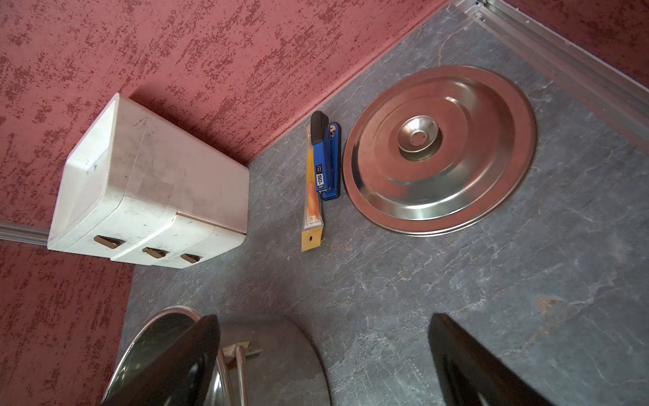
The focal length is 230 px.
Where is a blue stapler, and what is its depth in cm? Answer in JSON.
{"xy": [325, 133], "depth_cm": 41.1}
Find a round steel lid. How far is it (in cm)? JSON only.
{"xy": [442, 140], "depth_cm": 31.8}
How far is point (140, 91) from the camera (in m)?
0.44
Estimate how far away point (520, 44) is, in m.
0.32
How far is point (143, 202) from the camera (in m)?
0.36
